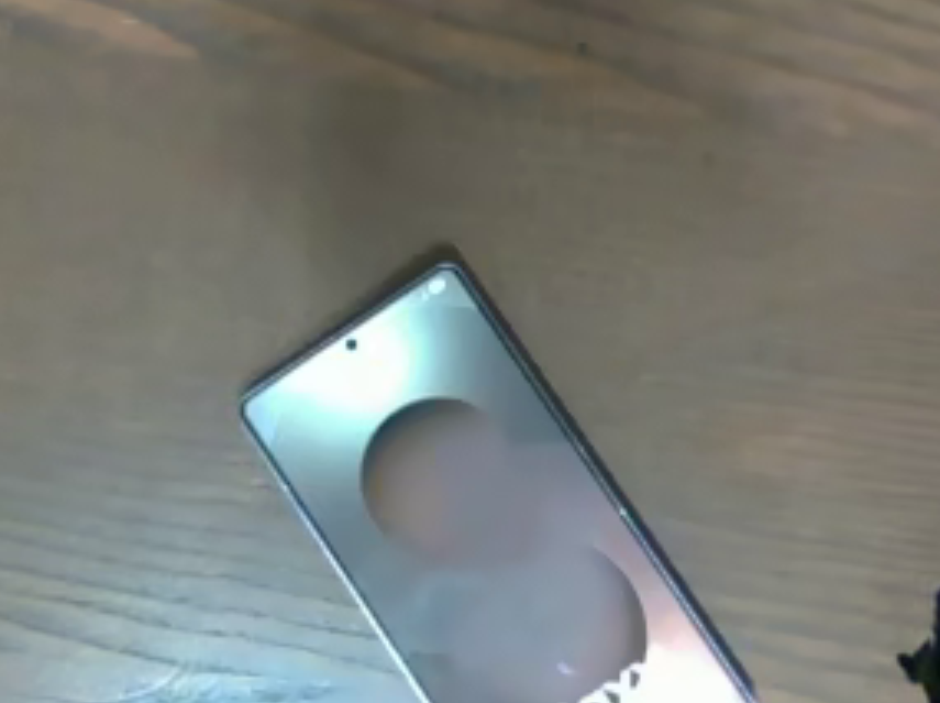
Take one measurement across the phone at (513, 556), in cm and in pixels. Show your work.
True size ≈ 7.8 cm
Endpoints: (387, 642), (614, 489)
Size in pixels = √((614 − 387)² + (642 − 489)²) = 274 px
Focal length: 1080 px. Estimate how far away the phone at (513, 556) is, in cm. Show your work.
Depth = focal length × true size / size in pixels = 1080 × 7.8 / 274 = 30.7 cm
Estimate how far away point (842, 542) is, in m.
0.324
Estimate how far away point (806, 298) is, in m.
0.335
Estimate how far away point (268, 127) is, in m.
0.332
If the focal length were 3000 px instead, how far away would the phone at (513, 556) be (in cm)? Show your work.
Depth = focal length × true size / size in pixels = 3000 × 7.8 / 274 = 85.4 cm
